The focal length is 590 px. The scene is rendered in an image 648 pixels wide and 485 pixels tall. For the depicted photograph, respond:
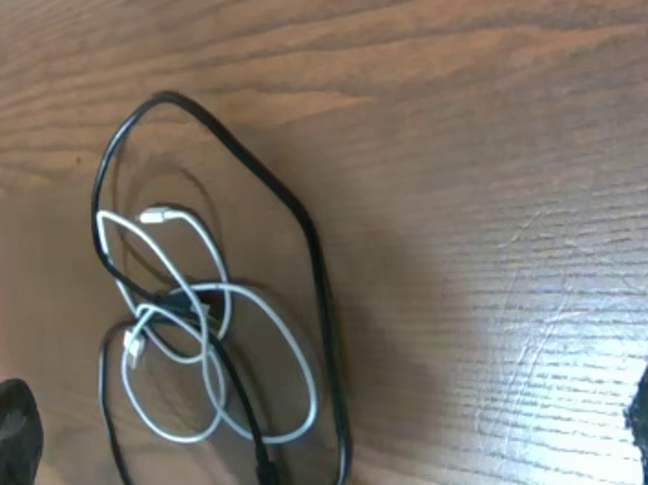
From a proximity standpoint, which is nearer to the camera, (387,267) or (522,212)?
(522,212)

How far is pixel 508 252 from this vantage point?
219 millimetres

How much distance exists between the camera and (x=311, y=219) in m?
0.27

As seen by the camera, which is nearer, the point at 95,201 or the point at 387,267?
the point at 387,267

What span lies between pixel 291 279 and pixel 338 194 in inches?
2.08

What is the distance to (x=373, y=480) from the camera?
0.918ft

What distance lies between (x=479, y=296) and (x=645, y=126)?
0.08 meters

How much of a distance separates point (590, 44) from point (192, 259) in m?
0.23

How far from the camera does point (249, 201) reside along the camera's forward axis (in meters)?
0.30

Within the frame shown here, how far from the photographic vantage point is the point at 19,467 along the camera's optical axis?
9.1 cm

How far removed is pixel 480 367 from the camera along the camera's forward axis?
0.770 ft

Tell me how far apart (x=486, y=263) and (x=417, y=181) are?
0.04m

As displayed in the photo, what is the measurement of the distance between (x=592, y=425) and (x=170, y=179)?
0.24 meters

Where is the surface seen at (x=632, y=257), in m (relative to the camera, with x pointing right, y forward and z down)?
(0.100, 0.193, 0.005)

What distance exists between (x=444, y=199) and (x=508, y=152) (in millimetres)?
32

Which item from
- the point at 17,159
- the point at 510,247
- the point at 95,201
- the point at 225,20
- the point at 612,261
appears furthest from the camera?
the point at 17,159

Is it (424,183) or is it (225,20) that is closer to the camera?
(424,183)

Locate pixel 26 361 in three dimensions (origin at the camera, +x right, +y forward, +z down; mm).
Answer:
(-246, 490, 99)

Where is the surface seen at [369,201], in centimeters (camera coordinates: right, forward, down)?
(1.9, 25.3, -1.8)

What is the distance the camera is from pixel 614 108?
0.617ft

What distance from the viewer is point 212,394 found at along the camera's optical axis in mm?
341

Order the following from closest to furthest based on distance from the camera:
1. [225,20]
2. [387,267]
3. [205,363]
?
[387,267] < [225,20] < [205,363]

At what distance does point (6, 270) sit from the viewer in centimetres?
48.4
